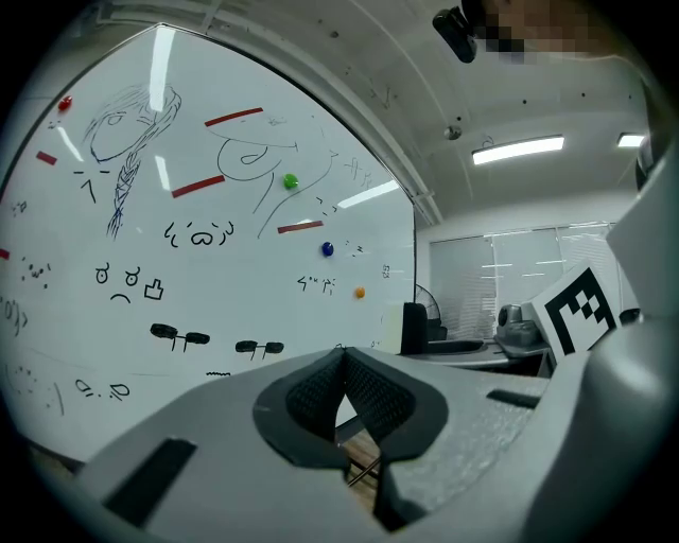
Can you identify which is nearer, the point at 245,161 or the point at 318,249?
the point at 245,161

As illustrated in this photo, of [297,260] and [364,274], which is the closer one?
[297,260]

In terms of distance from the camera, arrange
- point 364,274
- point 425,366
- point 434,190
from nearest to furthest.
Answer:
point 425,366 → point 364,274 → point 434,190

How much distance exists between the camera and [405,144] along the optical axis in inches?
71.12

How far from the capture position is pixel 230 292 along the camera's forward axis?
20.4 cm

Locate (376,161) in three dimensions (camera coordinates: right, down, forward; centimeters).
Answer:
(13.3, -41.1, 53.0)

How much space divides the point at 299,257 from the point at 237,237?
11.4 centimetres

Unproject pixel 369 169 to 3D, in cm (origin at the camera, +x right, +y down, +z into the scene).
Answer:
(9.9, -34.7, 49.0)

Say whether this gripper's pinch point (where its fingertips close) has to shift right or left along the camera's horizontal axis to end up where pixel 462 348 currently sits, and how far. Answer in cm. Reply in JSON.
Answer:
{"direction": "right", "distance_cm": 12.0}

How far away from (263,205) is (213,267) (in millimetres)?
128

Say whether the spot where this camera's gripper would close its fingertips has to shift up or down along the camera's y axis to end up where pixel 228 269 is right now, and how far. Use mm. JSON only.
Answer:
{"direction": "up", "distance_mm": 54}

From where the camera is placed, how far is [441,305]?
2.591m

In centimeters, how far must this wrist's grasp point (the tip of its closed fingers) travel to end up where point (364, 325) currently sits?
32.5

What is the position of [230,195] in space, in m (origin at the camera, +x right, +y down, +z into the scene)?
(-0.169, -0.115, 0.204)

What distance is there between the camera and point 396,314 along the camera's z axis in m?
0.553

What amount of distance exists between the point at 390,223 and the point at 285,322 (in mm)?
490

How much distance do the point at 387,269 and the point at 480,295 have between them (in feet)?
9.331

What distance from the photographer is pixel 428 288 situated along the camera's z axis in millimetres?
2754

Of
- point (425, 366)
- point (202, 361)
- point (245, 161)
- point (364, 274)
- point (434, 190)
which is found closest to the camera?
point (425, 366)

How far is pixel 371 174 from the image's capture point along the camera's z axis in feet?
1.629

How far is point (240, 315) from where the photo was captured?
8.30 inches

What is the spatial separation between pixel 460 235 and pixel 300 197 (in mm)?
3167

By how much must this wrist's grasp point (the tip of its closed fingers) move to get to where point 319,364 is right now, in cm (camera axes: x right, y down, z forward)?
(-2.0, 0.1, -2.6)

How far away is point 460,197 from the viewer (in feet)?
7.988

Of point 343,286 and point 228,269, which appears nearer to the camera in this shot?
point 228,269

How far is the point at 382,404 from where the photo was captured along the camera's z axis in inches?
2.48

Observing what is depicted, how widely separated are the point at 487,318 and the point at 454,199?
2.250 metres
